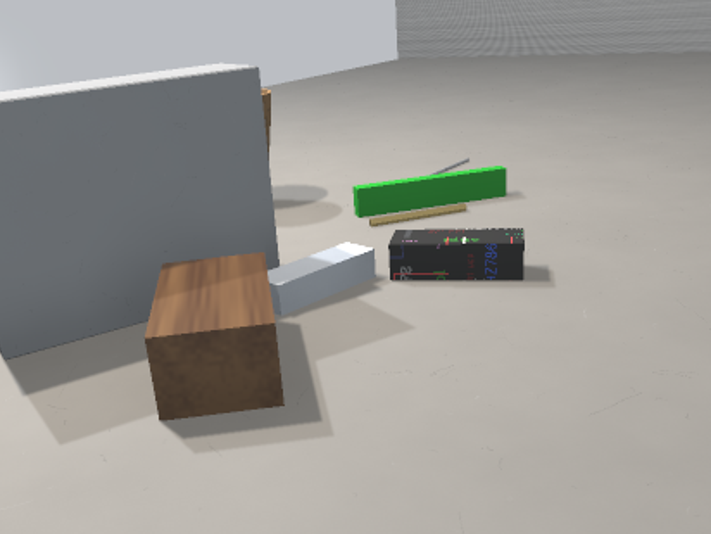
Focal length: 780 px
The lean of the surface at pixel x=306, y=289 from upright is 0°.
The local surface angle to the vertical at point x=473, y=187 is 0°.
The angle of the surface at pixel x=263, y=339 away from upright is 0°.
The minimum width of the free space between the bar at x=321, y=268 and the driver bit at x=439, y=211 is 0.084 meters.
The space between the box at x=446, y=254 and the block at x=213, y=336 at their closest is 0.076 meters.
